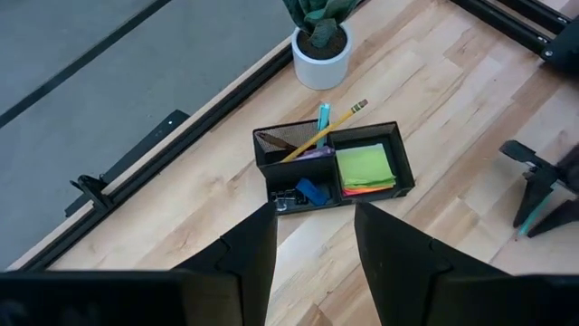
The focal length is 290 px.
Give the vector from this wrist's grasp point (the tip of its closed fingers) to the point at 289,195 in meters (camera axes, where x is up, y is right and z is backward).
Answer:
(-0.026, -0.014, -0.338)

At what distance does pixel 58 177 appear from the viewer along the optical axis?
4.913 feet

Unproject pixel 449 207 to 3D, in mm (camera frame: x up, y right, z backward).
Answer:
(-63, 237, -438)

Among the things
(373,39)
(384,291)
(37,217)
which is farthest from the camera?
(37,217)

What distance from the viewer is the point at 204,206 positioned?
1.546 ft

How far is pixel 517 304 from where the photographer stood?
3.9 cm

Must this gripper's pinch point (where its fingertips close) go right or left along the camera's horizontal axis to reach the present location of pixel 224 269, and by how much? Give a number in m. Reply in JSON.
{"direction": "left", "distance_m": 0.024}

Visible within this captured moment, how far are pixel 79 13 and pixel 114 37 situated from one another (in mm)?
345

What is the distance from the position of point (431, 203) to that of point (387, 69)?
0.246m

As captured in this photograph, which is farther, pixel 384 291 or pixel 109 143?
pixel 109 143

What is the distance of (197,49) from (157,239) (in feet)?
4.846

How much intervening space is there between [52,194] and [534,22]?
194.2 centimetres

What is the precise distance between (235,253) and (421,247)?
0.143 ft

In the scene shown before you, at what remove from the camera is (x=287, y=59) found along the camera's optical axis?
532 millimetres

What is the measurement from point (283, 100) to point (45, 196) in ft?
5.180

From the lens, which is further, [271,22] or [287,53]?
[271,22]

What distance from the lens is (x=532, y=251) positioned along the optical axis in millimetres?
409

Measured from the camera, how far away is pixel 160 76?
1634 millimetres

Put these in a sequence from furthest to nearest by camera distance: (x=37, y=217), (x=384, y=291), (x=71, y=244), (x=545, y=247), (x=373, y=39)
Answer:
(x=37, y=217) → (x=373, y=39) → (x=71, y=244) → (x=545, y=247) → (x=384, y=291)

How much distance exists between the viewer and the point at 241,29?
168.9 centimetres

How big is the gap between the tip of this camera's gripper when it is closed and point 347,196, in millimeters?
340

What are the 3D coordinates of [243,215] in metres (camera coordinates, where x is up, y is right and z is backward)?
(-0.078, -0.075, -0.462)

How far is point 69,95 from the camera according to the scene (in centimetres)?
164.6

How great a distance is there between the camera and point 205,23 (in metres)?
1.725

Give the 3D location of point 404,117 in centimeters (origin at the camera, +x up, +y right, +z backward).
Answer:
(8.1, 19.1, -49.1)

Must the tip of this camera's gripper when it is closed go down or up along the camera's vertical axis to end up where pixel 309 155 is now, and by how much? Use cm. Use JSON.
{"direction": "up", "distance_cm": 3.3}

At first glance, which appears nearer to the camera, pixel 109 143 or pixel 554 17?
pixel 554 17
